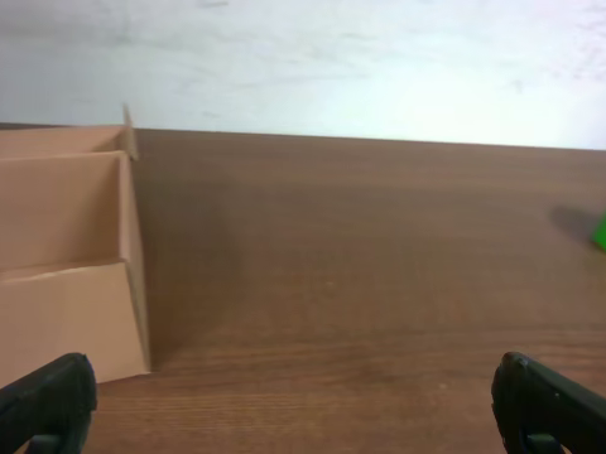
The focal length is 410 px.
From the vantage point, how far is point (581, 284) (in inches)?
15.70

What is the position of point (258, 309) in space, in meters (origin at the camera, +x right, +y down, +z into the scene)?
(-0.036, 0.067, 0.332)

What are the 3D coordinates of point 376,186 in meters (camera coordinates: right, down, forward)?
(0.093, -0.052, 0.520)

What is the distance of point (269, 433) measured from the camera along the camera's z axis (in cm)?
25.1

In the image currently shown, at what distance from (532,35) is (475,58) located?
8.2 centimetres

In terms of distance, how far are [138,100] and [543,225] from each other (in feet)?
1.822

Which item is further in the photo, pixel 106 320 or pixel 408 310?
pixel 408 310

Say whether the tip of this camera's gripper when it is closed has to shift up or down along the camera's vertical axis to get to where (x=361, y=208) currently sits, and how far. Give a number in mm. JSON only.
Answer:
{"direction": "up", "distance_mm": 55}

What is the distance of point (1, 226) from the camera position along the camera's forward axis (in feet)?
1.044

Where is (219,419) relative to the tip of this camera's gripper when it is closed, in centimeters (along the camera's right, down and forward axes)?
(-5.1, 8.6, 15.9)

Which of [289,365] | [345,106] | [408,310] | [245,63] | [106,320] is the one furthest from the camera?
[345,106]

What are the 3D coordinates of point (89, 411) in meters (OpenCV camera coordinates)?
(-0.049, 0.043, 0.093)

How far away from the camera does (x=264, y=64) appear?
568mm

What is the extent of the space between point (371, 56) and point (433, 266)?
33.1cm

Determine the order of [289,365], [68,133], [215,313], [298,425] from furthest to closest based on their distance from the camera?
1. [68,133]
2. [215,313]
3. [289,365]
4. [298,425]

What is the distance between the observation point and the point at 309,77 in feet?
1.918

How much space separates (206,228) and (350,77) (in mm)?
326

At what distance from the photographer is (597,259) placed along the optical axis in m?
0.435

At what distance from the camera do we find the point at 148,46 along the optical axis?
0.540 meters

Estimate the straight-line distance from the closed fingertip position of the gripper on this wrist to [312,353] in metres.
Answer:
0.217

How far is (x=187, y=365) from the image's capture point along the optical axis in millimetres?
284

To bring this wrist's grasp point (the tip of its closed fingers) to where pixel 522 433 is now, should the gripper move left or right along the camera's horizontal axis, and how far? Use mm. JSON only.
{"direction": "right", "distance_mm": 48}

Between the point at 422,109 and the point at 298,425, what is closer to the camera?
the point at 298,425

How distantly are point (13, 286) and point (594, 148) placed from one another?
2.723ft

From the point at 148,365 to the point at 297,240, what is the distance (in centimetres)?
18.8

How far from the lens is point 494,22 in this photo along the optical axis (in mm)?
566

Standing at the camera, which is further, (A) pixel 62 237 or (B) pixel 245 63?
(B) pixel 245 63
